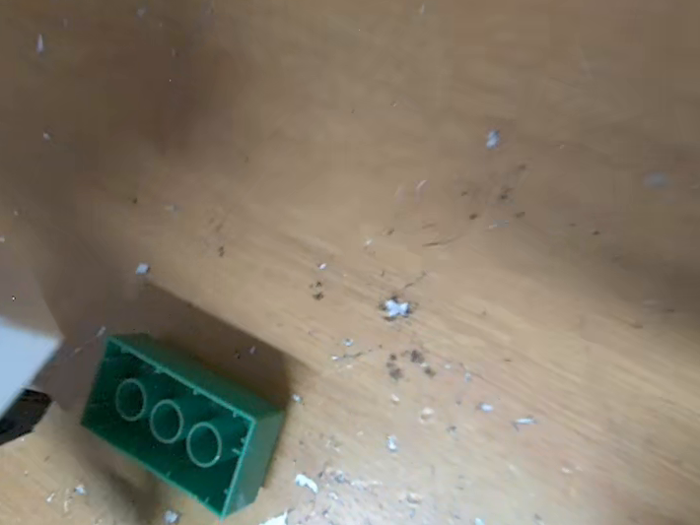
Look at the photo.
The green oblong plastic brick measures 37mm across.
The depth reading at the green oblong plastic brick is 221mm.
